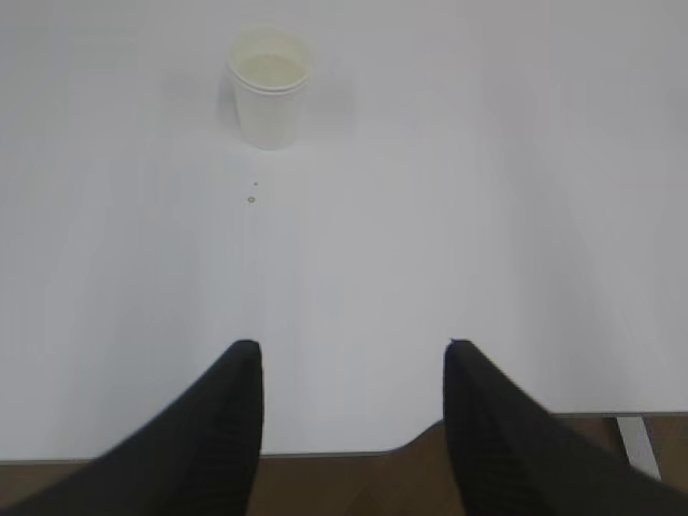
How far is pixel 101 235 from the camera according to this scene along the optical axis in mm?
433

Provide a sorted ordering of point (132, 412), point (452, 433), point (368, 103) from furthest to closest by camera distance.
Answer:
point (368, 103)
point (132, 412)
point (452, 433)

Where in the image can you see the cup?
[269, 87]

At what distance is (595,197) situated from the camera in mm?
526

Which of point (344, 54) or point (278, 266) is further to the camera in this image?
point (344, 54)

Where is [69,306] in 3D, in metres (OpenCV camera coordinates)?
(-0.207, 0.050, 0.401)

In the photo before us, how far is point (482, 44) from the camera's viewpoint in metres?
0.62

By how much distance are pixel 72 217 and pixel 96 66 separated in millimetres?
173

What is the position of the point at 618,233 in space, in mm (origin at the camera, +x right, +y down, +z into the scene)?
(261, -6, 507)

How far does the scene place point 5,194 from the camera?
1.441 ft

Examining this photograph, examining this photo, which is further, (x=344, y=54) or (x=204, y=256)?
(x=344, y=54)

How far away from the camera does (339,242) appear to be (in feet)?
1.51

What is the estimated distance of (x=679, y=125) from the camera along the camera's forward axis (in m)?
0.59

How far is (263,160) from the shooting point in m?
0.49

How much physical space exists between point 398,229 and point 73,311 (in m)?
0.27

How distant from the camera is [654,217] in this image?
52.3 cm

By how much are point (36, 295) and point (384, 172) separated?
0.31 meters

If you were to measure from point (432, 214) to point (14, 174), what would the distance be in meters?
0.36
